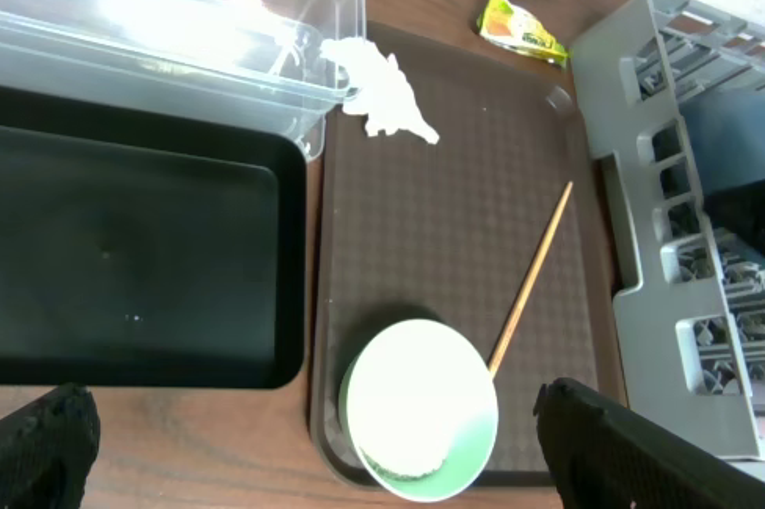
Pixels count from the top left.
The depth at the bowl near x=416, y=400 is 38.6 cm.
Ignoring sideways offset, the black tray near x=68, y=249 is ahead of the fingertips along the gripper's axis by 23.5 cm.
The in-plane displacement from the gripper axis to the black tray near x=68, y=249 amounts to 16.9 cm left and 9.5 cm down.
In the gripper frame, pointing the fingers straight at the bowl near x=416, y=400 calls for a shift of 7.8 cm right and 21.5 cm down.
